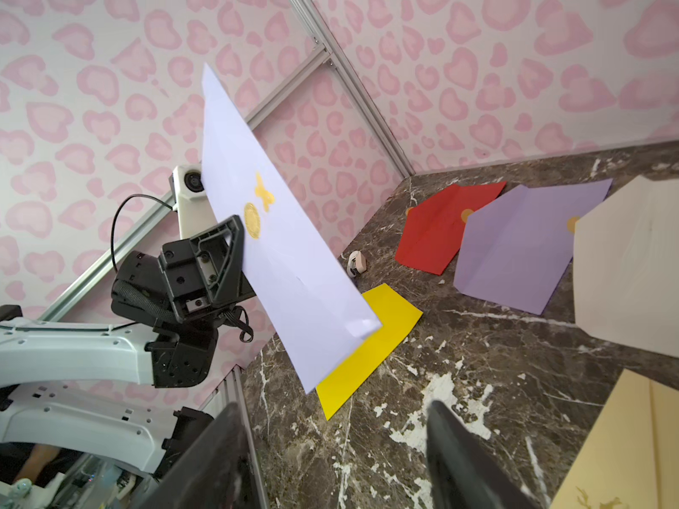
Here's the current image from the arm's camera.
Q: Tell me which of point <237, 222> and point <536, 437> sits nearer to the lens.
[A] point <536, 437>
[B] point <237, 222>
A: B
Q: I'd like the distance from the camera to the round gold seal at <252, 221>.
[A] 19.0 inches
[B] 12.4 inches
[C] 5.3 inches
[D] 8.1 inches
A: D
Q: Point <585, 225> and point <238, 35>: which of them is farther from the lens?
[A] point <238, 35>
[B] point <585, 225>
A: A
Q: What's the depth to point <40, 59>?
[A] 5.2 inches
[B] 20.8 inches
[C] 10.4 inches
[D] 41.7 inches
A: B
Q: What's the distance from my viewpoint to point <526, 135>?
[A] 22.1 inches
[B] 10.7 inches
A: A
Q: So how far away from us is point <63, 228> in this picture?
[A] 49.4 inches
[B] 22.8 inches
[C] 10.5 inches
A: B
